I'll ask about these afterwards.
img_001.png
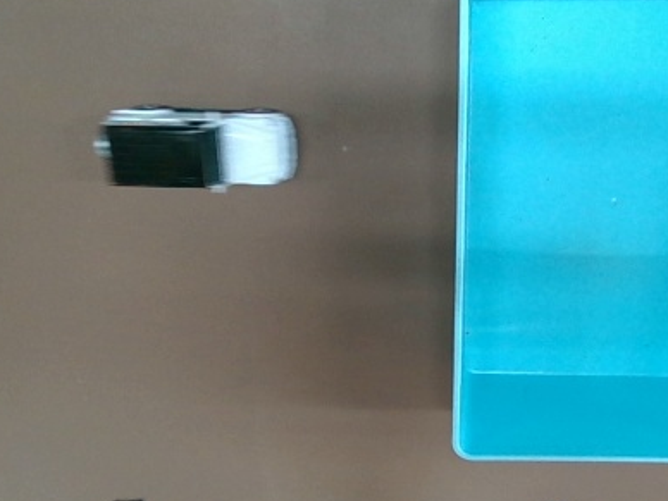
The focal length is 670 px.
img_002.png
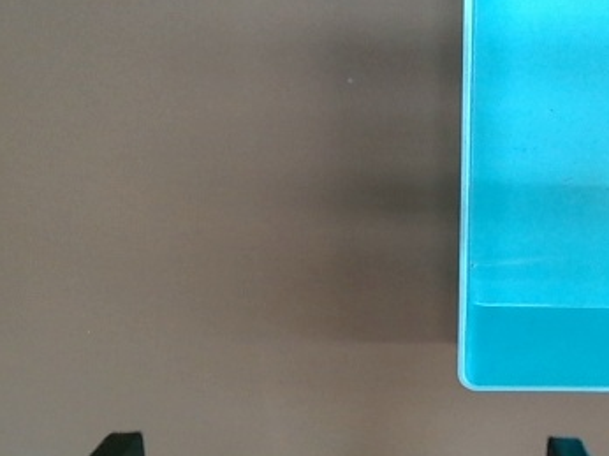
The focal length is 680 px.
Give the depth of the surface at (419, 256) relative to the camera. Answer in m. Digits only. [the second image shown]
0.550
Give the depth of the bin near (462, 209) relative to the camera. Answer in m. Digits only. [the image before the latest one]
0.407
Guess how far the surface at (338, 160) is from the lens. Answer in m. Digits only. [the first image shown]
0.500
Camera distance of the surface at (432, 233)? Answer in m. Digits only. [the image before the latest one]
0.509
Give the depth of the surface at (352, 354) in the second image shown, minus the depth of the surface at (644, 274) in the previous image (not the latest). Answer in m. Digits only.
0.103
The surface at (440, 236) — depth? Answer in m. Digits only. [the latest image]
0.540
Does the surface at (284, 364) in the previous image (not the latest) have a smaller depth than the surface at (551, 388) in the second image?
Nope
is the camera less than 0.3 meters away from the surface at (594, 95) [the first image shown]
Nope
